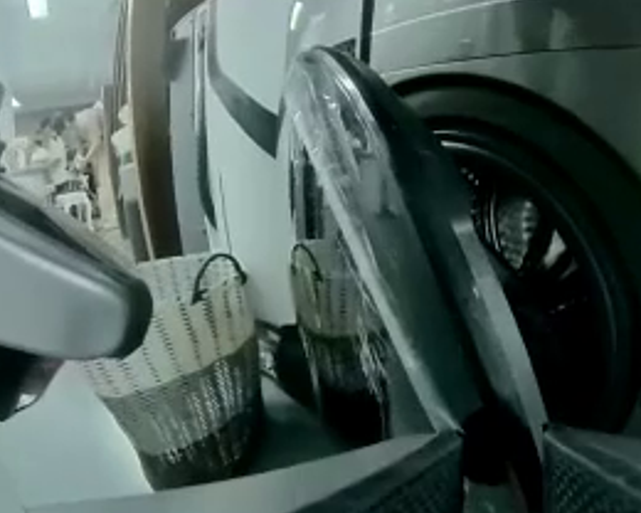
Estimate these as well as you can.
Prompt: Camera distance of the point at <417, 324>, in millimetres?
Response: 113 mm

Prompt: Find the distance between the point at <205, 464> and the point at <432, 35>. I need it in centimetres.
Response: 86.2 cm

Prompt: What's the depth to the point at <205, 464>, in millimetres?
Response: 785 mm

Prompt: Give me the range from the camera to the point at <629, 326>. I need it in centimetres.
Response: 19.6 cm

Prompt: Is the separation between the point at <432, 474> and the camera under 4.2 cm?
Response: No

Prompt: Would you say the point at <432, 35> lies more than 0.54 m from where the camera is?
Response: No

